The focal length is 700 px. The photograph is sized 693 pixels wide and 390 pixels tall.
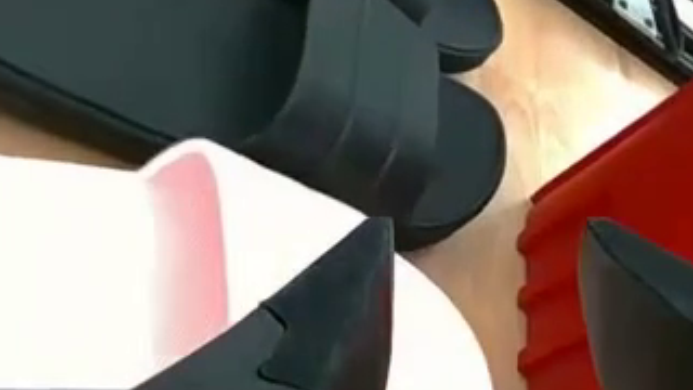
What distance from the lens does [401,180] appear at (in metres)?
0.271

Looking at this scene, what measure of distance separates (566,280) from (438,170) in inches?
2.95

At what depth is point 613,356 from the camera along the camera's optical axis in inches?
3.52

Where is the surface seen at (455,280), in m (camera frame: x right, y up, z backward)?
(0.050, -0.038, -0.317)

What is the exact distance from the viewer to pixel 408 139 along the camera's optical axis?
0.268 meters

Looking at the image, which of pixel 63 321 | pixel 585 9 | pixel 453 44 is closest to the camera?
pixel 63 321

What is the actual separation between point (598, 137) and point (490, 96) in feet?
0.342

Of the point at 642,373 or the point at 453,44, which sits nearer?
the point at 642,373

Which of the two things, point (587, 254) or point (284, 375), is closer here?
point (284, 375)

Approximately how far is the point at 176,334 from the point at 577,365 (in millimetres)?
157

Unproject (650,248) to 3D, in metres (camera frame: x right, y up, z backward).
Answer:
(0.040, -0.007, -0.089)

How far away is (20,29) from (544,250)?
23.9 cm

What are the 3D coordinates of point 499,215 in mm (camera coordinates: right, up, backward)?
(79, -10, -356)

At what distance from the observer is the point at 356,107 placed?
0.825 ft

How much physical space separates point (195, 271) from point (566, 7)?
1.385ft

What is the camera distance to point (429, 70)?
0.293 meters

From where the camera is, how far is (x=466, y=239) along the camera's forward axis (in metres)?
0.335

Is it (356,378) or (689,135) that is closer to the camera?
(356,378)

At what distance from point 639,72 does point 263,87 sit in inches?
15.51

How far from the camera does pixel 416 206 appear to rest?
28.6 cm

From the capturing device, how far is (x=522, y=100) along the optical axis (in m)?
0.425

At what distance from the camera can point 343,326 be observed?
0.071 metres

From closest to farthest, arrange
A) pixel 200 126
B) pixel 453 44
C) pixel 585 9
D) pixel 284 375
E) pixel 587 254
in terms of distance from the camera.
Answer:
1. pixel 284 375
2. pixel 587 254
3. pixel 200 126
4. pixel 453 44
5. pixel 585 9
